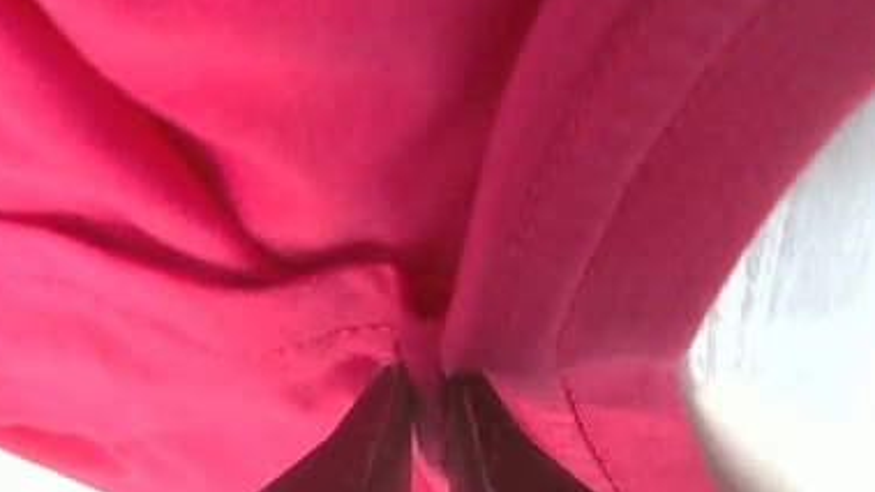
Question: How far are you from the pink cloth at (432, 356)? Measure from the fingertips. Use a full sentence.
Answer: The distance from the fingertips to the pink cloth at (432, 356) is 1.2 centimetres.

